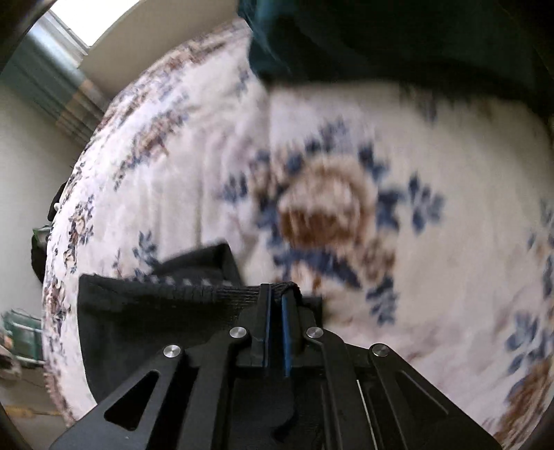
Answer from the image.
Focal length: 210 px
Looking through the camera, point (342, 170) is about 22.4 cm away.
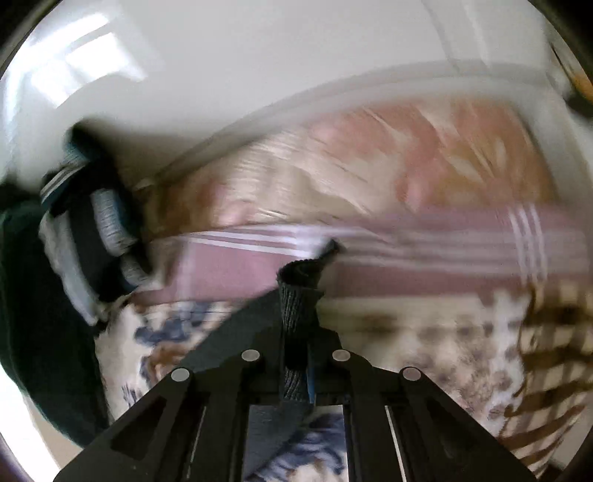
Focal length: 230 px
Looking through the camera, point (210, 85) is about 15.8 cm away.
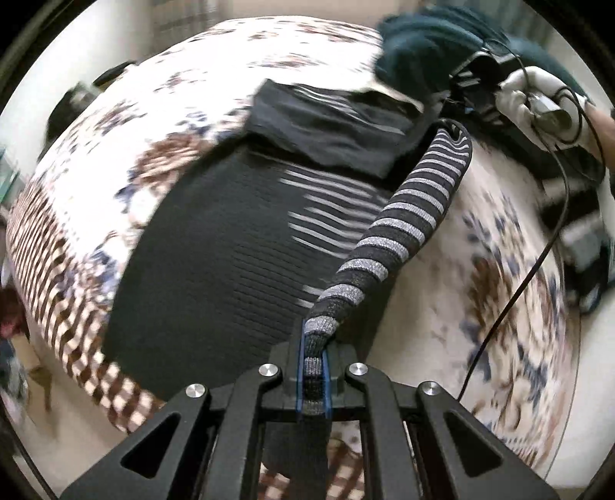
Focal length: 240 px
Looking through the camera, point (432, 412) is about 5.2 cm away.
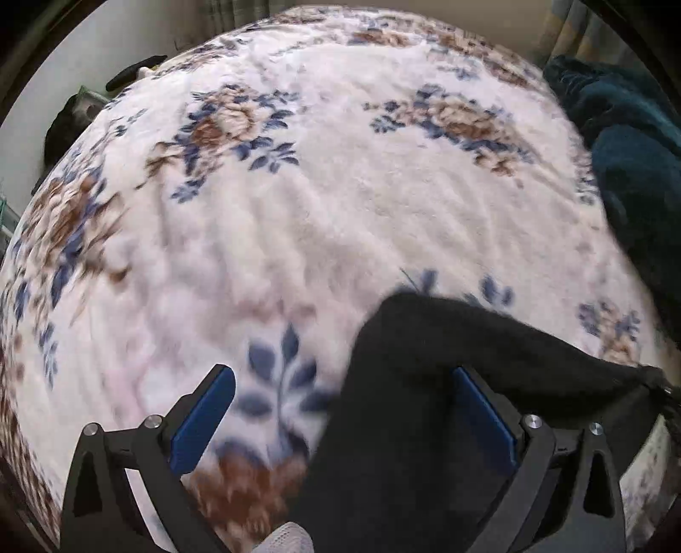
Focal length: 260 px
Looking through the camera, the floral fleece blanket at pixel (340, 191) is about 20.0 cm away.
